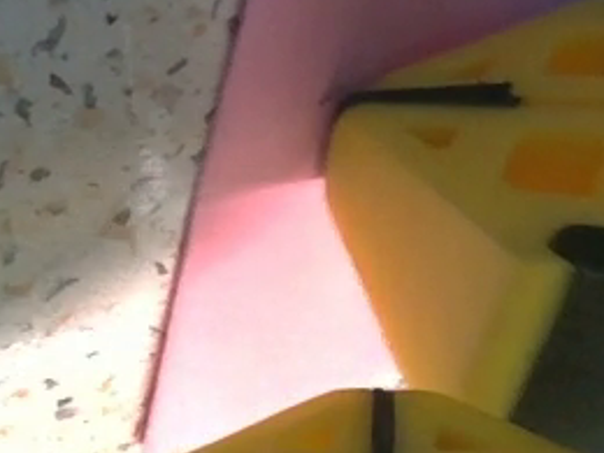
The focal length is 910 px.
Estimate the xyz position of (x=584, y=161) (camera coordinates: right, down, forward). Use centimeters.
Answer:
(2.9, -0.7, 9.2)

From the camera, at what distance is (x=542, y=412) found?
0.087 m

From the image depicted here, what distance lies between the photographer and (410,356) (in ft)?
0.329

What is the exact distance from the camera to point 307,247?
121mm

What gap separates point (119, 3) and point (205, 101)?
0.053 feet

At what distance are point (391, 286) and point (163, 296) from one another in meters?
0.027

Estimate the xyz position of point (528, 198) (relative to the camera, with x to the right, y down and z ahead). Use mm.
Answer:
(21, -3, 84)

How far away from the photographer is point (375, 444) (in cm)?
8.0

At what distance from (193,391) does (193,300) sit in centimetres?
1.6

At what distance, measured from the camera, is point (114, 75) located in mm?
88

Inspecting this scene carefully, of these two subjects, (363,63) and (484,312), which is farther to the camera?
(363,63)

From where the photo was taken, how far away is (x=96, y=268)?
10.0cm

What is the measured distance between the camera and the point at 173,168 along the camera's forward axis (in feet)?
0.325

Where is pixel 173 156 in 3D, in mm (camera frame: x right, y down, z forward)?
(-14, -8, 98)

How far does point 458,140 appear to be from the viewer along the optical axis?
0.309 feet

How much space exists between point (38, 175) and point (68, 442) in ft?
0.128

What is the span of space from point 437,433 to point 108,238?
0.132 feet

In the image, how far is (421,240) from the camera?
93 millimetres
